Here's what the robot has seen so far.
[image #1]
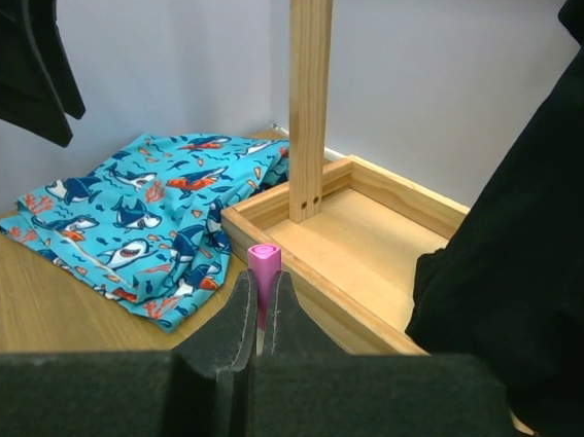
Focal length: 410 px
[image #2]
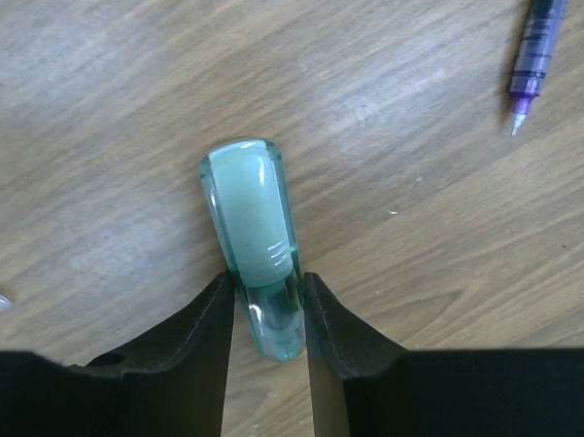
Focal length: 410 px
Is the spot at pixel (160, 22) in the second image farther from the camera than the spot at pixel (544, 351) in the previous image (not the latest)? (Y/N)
N.
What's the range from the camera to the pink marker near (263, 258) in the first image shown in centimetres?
About 13.8 cm.
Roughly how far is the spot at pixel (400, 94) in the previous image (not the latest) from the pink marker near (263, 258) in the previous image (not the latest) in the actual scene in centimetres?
About 52.8 cm.
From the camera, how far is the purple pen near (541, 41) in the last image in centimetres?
About 13.1 cm.
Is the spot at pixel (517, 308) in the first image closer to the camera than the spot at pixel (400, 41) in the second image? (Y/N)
N.
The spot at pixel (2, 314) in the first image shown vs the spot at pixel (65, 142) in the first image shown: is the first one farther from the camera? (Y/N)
Y.
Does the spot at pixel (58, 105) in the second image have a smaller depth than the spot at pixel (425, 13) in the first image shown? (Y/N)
Y.
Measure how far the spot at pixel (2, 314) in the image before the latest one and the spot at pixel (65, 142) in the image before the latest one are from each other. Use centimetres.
About 24.8 cm.
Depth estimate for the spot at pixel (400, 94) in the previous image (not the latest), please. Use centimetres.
About 59.9 cm.
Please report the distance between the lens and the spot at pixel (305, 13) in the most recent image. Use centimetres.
About 12.8 cm.
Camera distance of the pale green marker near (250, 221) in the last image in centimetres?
About 13.2 cm.
